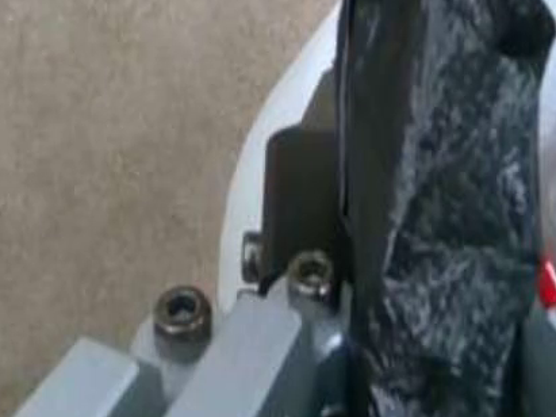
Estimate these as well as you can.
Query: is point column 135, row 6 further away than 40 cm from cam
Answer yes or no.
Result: yes
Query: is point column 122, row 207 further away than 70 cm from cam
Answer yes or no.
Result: no
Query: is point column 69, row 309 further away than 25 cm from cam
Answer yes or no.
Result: yes
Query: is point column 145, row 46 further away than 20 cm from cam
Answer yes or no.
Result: yes
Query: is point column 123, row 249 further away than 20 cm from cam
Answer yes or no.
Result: yes
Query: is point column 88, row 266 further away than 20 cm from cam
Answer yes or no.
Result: yes
